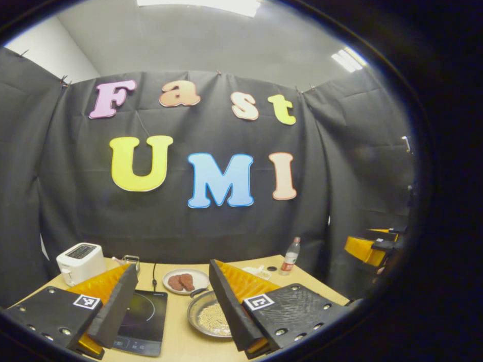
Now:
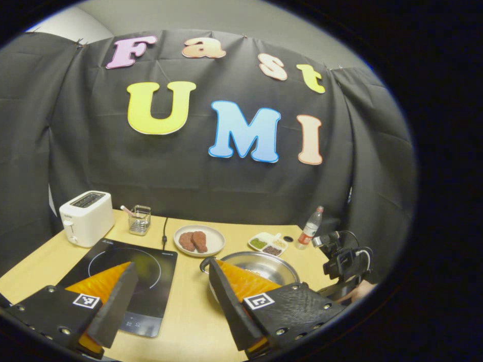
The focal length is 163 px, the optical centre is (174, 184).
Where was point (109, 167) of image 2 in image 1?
[97, 220]
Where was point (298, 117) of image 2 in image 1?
[270, 156]
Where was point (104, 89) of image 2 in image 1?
[88, 142]
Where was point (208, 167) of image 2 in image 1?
[189, 217]
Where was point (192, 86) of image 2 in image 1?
[170, 140]
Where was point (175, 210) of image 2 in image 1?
[162, 257]
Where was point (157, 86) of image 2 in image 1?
[137, 141]
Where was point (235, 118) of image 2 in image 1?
[210, 169]
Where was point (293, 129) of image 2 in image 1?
[266, 170]
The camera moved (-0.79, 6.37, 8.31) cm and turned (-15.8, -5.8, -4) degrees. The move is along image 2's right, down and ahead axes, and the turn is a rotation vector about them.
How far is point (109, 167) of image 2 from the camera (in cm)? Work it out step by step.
Match in image 1: (97, 220)
Lens distortion: too large to triangulate
Depth ≈ 81.9 cm
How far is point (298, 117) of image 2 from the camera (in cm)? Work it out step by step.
Match in image 1: (270, 156)
Lens distortion: too large to triangulate
Depth ≈ 63.7 cm
